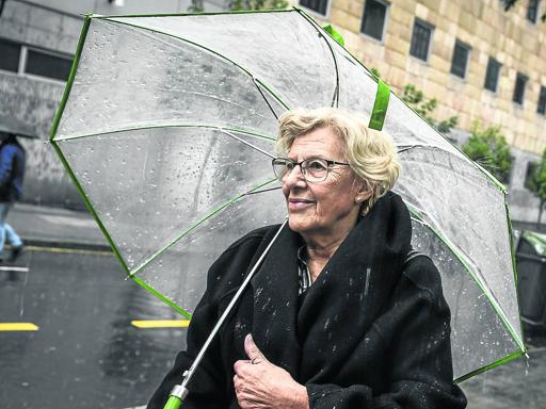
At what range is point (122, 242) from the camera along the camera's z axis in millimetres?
2711

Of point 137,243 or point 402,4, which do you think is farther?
point 402,4

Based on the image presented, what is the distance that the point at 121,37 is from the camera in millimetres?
2489

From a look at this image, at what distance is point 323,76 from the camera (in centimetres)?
236

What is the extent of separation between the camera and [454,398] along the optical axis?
1.99 meters

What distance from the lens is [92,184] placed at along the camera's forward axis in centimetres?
263

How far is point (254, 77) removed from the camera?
8.36ft

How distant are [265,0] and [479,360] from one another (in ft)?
47.6

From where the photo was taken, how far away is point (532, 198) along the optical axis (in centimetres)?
3152

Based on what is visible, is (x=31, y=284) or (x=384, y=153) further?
(x=31, y=284)

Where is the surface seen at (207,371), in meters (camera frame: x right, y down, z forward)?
(-0.21, 0.53, 2.25)

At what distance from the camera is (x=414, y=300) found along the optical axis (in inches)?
78.0

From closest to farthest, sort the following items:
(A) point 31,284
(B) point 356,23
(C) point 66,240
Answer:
1. (A) point 31,284
2. (C) point 66,240
3. (B) point 356,23

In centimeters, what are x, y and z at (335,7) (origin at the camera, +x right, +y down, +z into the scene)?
(186, -587, 2100)

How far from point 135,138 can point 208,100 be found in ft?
1.05

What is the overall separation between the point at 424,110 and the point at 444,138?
14.3 metres

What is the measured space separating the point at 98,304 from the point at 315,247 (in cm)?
658

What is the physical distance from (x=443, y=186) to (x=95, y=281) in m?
7.90

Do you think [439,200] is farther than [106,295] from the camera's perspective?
No

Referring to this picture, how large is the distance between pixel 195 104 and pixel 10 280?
22.9ft

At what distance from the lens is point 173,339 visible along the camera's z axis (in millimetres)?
7353

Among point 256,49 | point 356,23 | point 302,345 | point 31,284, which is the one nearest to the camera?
point 302,345

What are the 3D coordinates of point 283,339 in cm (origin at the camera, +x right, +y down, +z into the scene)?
(3, 39, 201)
